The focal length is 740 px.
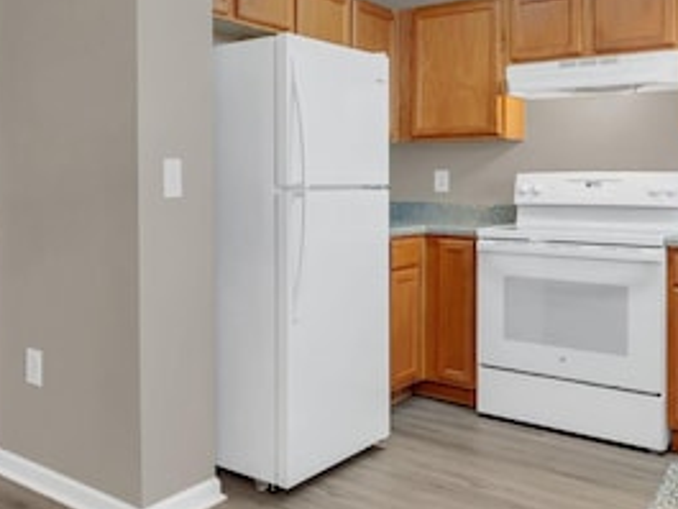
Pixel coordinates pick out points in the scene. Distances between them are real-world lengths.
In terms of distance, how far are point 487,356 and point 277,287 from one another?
1512 mm

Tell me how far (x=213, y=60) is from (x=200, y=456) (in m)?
1.48

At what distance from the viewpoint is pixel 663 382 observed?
3.63m

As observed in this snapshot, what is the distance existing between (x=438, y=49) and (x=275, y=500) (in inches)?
109

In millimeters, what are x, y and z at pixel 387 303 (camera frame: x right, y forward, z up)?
(188, 3517, -207)

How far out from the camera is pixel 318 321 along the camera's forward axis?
300 cm

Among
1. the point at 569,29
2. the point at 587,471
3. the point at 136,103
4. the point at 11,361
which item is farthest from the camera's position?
the point at 569,29

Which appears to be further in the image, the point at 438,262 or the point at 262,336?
the point at 438,262

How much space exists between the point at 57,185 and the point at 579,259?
7.79ft

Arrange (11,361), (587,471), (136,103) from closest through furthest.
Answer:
(136,103) → (11,361) → (587,471)

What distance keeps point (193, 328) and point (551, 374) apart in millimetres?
1906

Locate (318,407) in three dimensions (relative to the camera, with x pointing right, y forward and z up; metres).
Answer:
(-0.10, 3.02, -0.59)

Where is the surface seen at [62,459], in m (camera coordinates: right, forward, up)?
(-1.00, 2.62, -0.74)

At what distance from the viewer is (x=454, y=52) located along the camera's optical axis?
14.5ft

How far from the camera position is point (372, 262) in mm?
3350

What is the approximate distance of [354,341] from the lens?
325 cm

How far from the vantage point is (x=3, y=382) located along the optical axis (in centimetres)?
279

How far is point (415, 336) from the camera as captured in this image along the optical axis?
4.11 meters

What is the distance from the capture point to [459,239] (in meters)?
4.09

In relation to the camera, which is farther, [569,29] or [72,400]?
[569,29]

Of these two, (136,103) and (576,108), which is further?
(576,108)

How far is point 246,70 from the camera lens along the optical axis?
9.24ft

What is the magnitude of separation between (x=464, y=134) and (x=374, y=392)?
1743mm
